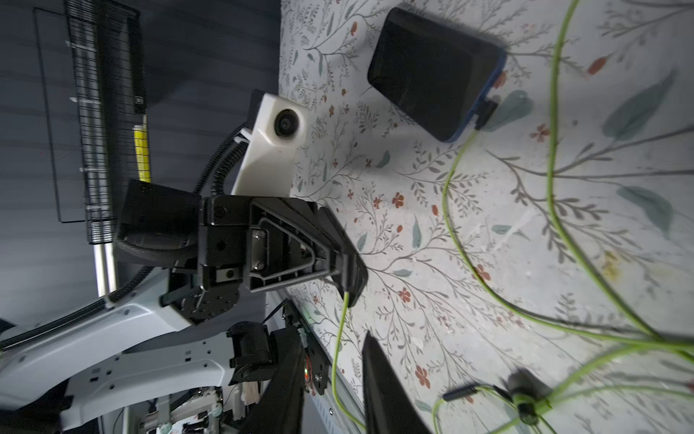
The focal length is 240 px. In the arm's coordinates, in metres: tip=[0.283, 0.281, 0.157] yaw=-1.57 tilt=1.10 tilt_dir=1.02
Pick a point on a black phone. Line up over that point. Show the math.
Black phone: pixel (435, 68)
Spot straight below the gripper: (518, 295)
Gap right in the picture: about -0.058 m
Gap up in the picture: about 0.175 m
Picture right, in the arm's axes = (cos(yaw), sin(yaw)) = (cos(-1.57), sin(-1.57)) = (0.001, -1.000)
Picture up, in the arm's axes = (-sin(yaw), cos(yaw)) = (1.000, 0.001)
Move = gap right * picture right + gap up * picture up = -0.058 * (0.001, -1.000) + 0.175 * (1.000, 0.001) = (0.175, 0.058) m
New position = tip + move = (0.283, 0.281) + (0.175, 0.058) = (0.458, 0.339) m
Distance to move = sqrt(0.175^2 + 0.058^2) = 0.184 m
Lined up already (within 0.02 m)? 0.184 >= 0.02, so no
